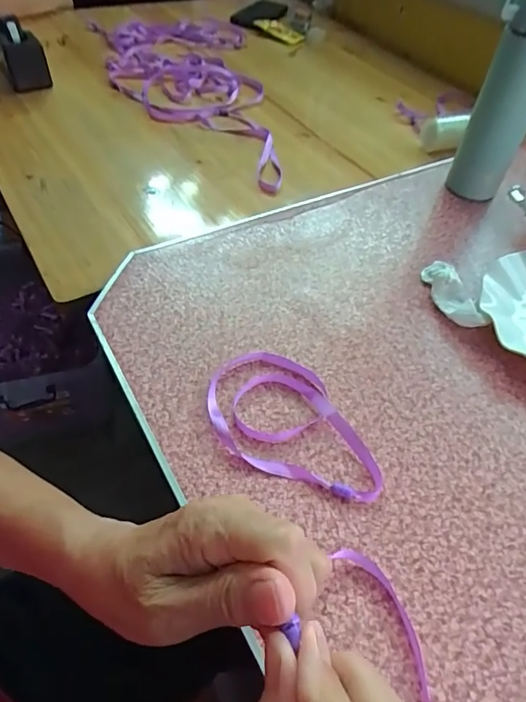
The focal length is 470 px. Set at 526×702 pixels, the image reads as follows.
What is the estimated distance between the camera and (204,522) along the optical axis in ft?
0.669

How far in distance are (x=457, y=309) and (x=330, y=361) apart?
14.0cm

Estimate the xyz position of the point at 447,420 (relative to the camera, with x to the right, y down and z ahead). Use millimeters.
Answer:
(154, 58, 394)

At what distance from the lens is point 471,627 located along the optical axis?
29.7 centimetres

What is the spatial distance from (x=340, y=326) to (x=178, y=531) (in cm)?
29.1

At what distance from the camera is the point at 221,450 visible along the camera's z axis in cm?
36.1

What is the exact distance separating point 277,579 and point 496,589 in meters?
0.213

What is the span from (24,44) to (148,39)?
1.005ft

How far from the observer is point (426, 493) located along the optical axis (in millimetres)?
352

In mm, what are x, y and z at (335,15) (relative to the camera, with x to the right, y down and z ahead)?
(145, -667, 941)

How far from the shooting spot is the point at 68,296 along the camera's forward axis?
1.600ft

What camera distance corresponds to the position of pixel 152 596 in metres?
0.199

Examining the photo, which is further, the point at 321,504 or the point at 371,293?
the point at 371,293

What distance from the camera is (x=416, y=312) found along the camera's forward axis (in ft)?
1.553

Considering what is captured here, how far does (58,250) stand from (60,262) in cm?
2.7

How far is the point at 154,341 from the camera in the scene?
16.92 inches

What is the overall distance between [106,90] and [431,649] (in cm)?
90.6

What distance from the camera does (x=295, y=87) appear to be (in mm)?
913

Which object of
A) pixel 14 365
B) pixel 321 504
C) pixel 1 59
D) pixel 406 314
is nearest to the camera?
pixel 321 504

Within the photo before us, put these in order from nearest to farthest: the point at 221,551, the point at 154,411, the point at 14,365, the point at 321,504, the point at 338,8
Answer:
the point at 221,551 < the point at 321,504 < the point at 154,411 < the point at 338,8 < the point at 14,365

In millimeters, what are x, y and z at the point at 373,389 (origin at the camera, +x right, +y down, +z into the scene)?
(95, 34, 408)

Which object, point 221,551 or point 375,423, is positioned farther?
point 375,423

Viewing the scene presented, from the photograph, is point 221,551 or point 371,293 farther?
point 371,293
